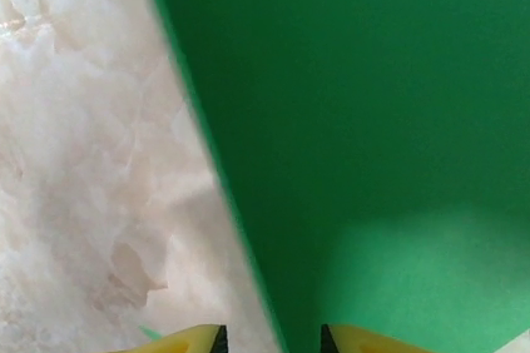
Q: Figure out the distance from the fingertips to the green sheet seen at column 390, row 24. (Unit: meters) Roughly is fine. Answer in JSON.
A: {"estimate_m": 0.06}
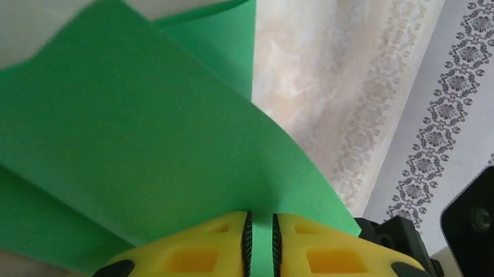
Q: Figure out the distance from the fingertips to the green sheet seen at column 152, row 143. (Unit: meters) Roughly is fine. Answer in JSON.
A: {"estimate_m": 0.04}
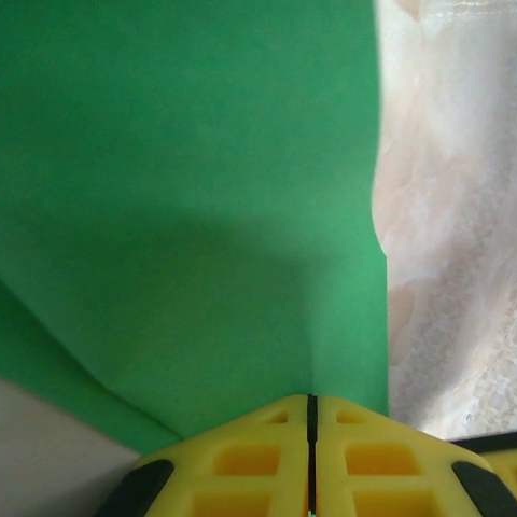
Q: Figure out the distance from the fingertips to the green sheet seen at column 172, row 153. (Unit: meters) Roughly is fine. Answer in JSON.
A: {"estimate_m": 0.07}
